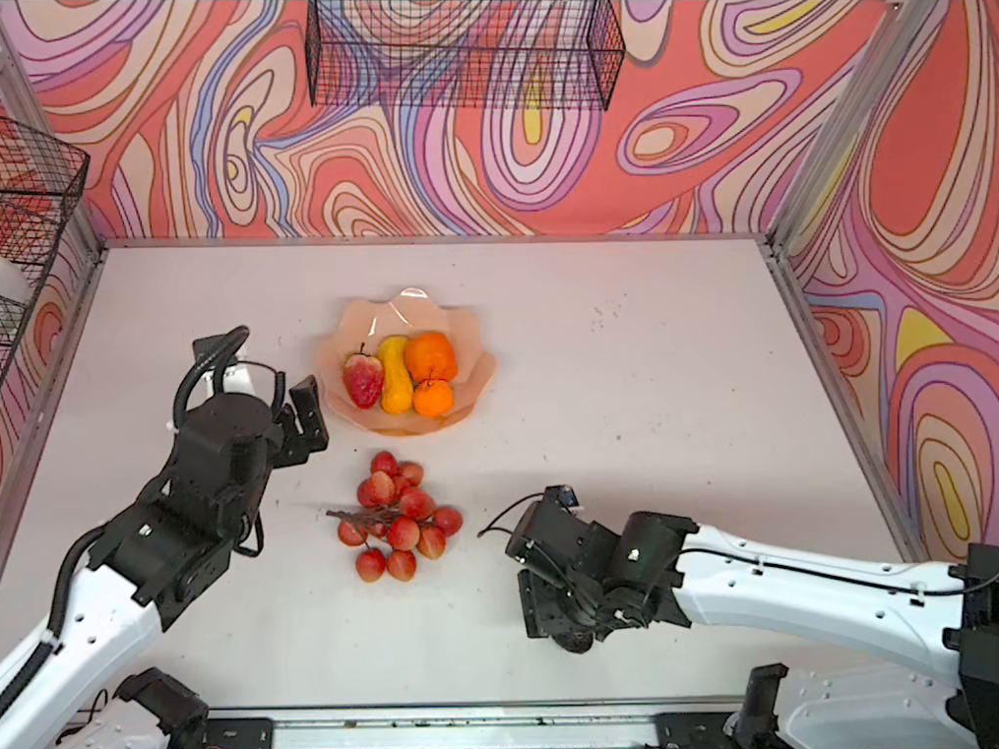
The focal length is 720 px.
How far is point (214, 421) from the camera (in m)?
0.561
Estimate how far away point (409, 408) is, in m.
0.995
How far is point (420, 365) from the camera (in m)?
1.009
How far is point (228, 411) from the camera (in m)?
0.574
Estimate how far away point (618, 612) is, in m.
0.576
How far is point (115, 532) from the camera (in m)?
0.538
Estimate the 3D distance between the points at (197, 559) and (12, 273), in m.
0.409
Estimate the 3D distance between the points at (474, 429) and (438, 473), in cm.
8.5
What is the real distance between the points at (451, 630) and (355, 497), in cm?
19.7
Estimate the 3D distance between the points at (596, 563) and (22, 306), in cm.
60.7
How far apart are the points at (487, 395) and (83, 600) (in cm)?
65.6
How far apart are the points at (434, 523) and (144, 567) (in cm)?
44.0
